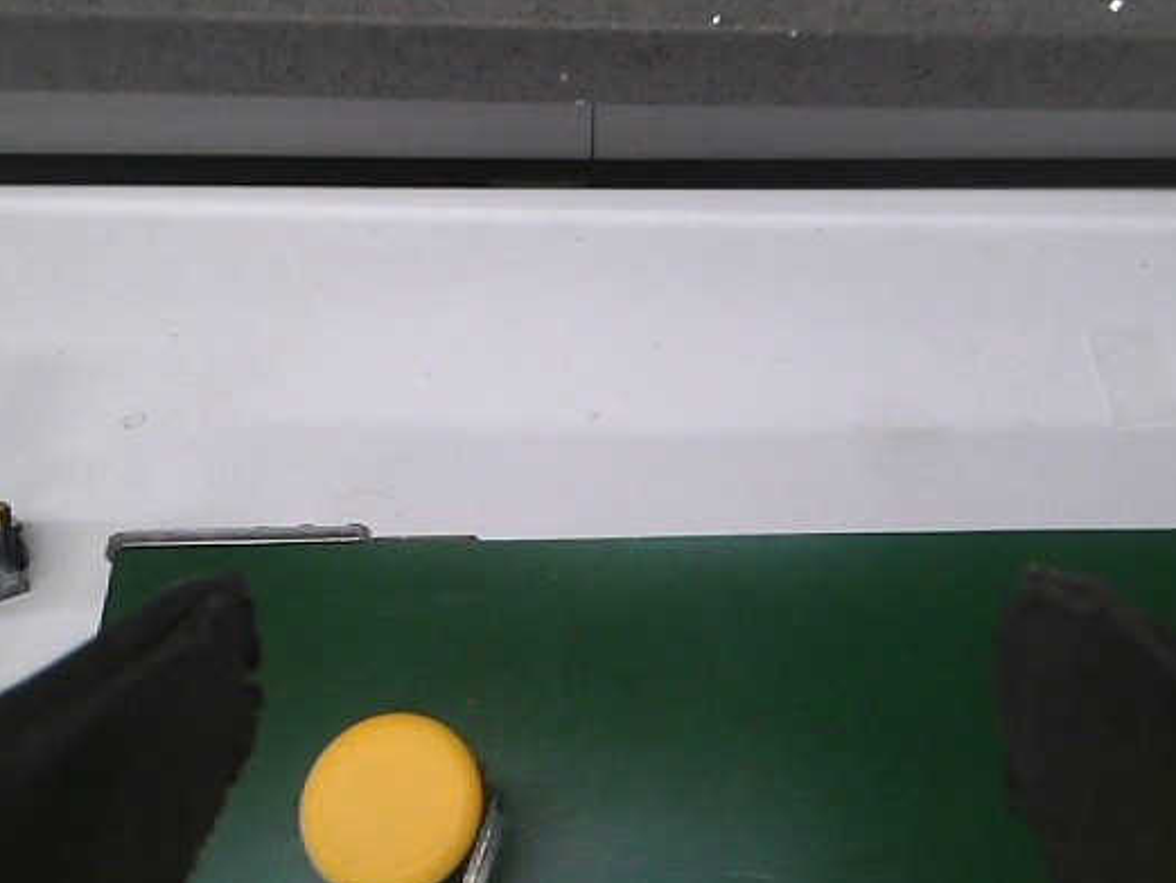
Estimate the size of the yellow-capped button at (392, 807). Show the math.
True size ≈ 4.0 cm
Opposite edges: (327, 748), (456, 865)
Size in the image = √((456 - 327)² + (865 - 748)²) = 174 px
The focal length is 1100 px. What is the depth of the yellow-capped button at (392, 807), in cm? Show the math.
Distance from the camera = focal length × true size / size in the image = 1100 × 4.0 / 174 = 25.3 cm
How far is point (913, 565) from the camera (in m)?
0.344
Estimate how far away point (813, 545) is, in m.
0.346
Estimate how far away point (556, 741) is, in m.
0.314
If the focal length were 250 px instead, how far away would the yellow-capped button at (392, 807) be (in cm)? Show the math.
Distance from the camera = focal length × true size / size in the image = 250 × 4.0 / 174 = 5.7 cm
